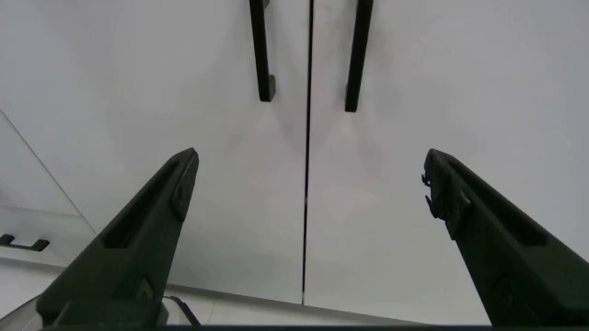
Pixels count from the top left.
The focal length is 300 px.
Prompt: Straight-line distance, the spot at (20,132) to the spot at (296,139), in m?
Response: They're about 0.353m apart.

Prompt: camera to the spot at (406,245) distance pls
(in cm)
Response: Looks like 39.1cm.

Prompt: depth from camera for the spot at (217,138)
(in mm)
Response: It's about 317mm away.

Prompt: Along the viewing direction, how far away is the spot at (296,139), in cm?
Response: About 30.3cm from the camera.

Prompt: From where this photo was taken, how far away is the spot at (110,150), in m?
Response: It's roughly 0.363m from the lens.

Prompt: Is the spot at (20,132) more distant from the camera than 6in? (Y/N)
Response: Y

